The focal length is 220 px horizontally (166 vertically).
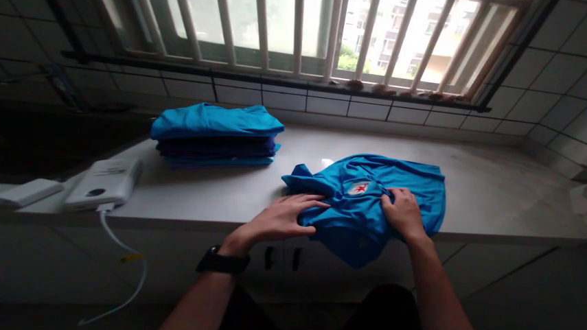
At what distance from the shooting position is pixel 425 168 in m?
0.54

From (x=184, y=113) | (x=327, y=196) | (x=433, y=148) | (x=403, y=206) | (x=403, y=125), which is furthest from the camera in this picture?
(x=403, y=125)

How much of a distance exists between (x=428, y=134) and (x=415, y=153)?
8.10 inches

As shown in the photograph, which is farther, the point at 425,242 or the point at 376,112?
the point at 376,112

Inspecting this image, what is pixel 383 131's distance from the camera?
0.80 meters

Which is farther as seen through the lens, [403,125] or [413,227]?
[403,125]

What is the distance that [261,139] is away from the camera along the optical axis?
21.17 inches

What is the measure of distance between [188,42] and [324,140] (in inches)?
21.91

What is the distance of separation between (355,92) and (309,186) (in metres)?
0.48

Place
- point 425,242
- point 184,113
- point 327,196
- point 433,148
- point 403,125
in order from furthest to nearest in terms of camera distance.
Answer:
point 403,125 > point 433,148 > point 184,113 > point 327,196 > point 425,242

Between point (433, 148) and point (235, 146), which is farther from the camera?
point (433, 148)

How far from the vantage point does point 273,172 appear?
561mm

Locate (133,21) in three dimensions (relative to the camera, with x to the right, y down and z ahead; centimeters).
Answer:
(-42.7, -52.4, 68.7)

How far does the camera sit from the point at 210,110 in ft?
1.75

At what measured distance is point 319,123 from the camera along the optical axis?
0.83 m

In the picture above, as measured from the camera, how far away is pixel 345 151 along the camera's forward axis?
0.76m

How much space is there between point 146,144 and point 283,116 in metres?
0.41

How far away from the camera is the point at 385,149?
0.70m

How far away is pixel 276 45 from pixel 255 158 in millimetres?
515

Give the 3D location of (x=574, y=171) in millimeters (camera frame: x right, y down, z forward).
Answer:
(900, 38, 499)

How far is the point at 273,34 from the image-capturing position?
2.241ft

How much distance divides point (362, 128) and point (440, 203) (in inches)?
19.13

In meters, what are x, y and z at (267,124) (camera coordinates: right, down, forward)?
(-0.058, -0.125, 0.522)
